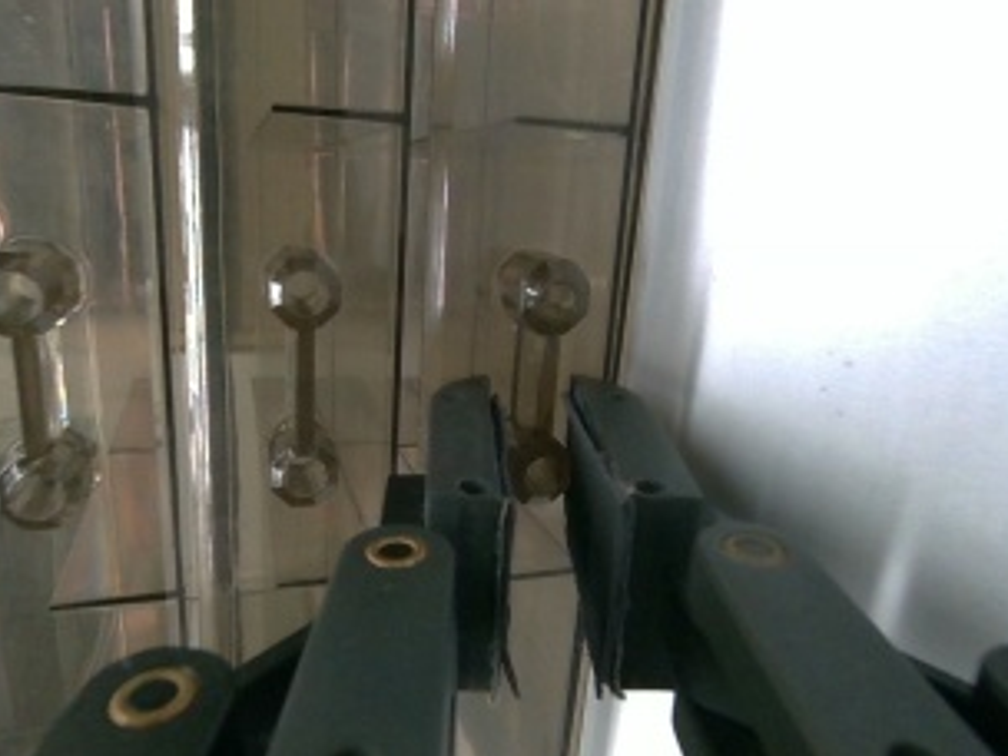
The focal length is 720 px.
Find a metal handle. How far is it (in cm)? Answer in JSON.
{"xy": [28, 280], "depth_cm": 7.3}
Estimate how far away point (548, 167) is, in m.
0.093
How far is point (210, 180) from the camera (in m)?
0.084
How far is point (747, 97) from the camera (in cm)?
9.1
